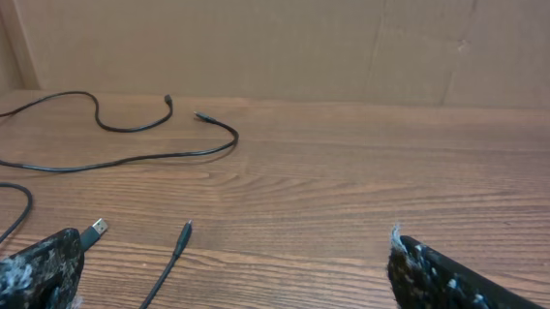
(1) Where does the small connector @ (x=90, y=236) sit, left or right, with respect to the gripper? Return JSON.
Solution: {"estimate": "left"}
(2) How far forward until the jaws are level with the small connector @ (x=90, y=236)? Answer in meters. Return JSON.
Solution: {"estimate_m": 0.16}
